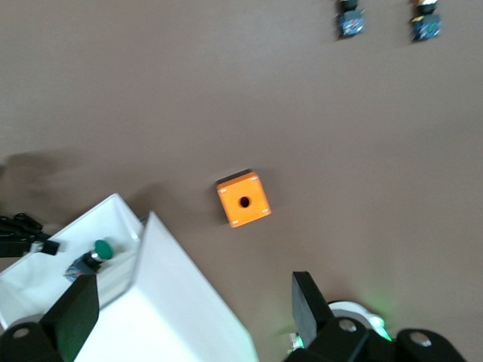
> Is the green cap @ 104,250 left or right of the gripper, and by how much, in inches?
I'd say 6.9 in left.
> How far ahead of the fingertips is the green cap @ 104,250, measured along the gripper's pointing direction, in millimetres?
Something like 380 mm.
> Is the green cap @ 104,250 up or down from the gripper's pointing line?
The gripper should go down.
